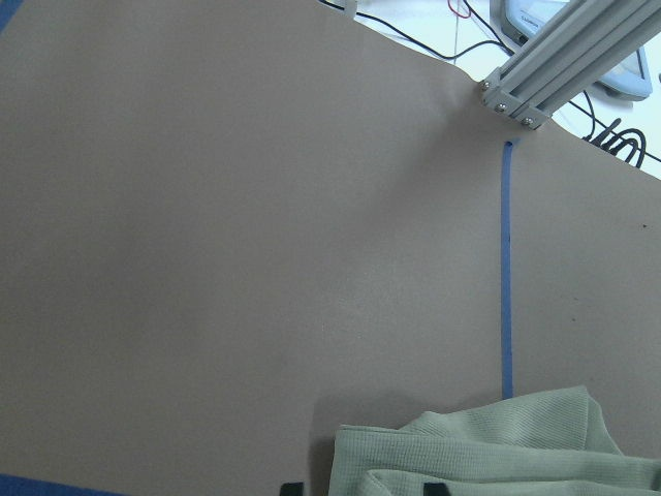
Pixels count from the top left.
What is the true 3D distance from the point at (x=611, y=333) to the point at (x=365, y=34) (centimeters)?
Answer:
Around 34.4 cm, point to point.
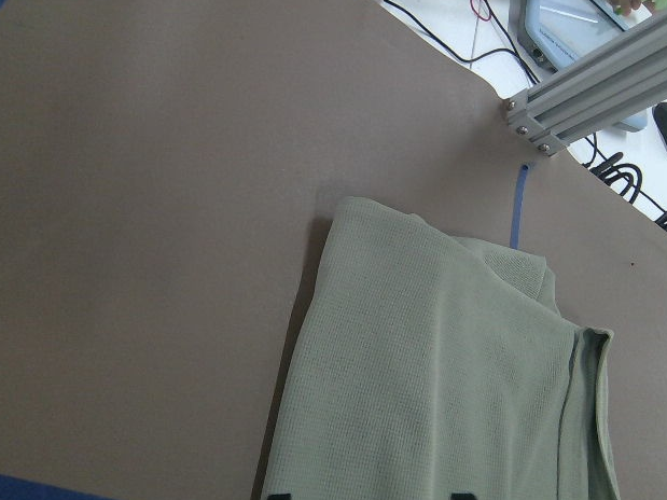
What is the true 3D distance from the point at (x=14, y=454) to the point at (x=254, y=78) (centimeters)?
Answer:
Around 24.9 cm, point to point.
